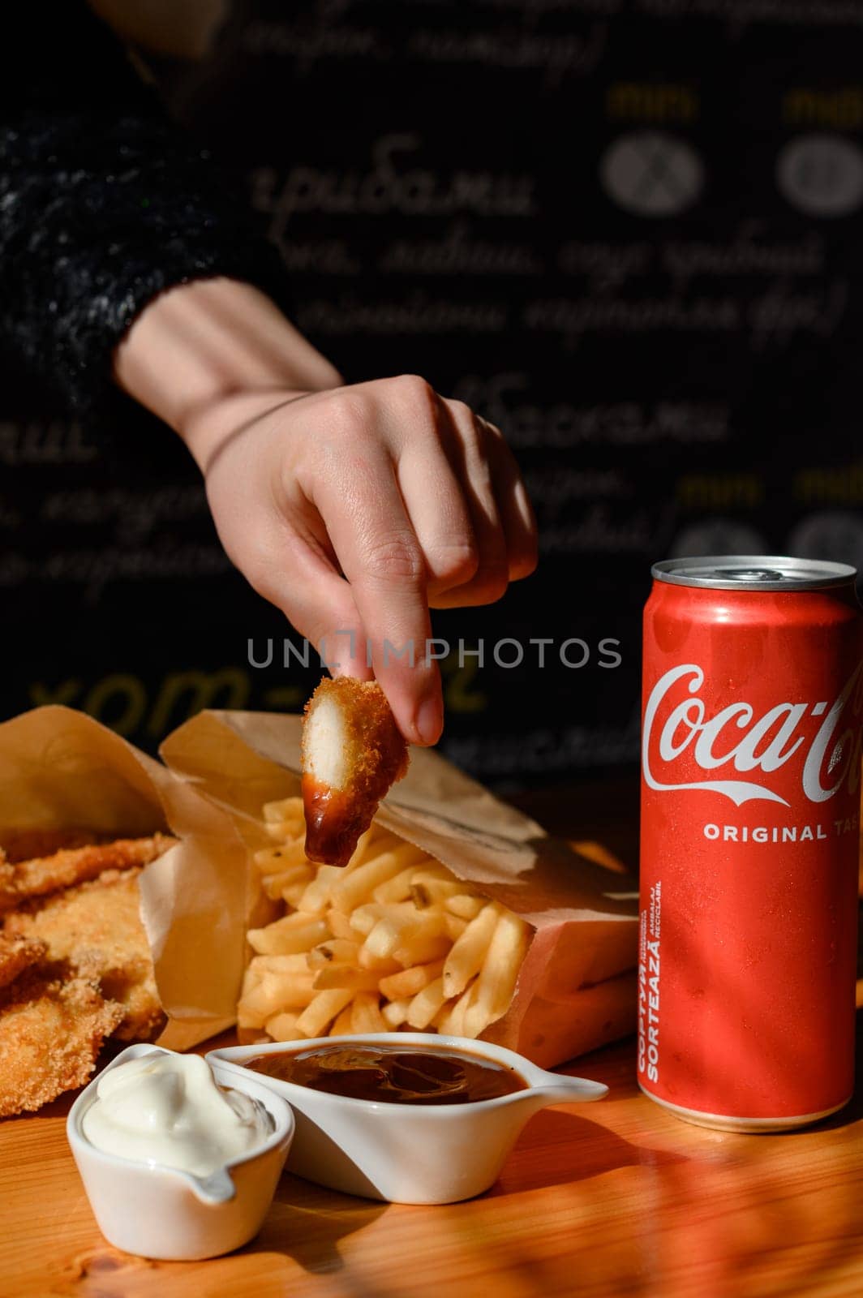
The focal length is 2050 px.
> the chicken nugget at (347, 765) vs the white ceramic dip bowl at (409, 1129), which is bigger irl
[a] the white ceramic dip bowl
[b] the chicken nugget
[a]
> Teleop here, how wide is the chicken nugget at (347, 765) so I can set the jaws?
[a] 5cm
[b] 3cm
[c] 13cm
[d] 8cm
[b]
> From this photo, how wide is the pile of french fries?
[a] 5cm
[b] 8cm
[b]
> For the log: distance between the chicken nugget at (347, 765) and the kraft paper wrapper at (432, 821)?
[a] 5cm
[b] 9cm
[b]
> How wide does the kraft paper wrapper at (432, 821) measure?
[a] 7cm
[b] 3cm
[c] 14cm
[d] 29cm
[c]
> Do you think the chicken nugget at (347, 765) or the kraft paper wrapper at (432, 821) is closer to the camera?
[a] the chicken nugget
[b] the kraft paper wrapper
[a]
